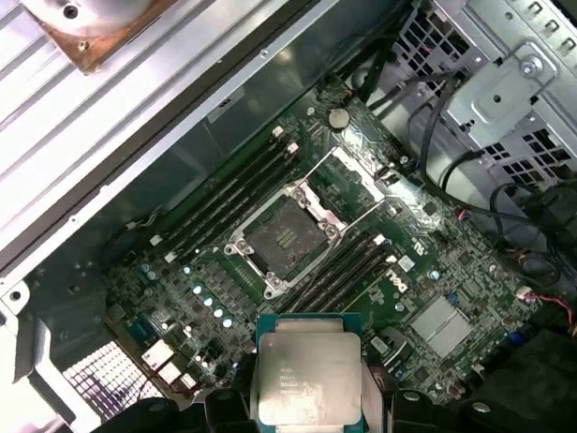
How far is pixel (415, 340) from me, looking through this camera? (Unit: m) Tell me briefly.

Pixel (415, 340) sits about 0.348 m away.

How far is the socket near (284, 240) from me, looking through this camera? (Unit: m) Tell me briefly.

The socket near (284, 240) sits about 0.348 m away.

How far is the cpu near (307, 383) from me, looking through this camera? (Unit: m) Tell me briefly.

The cpu near (307, 383) sits about 0.151 m away.

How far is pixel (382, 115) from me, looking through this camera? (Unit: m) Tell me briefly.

Pixel (382, 115) sits about 0.374 m away.

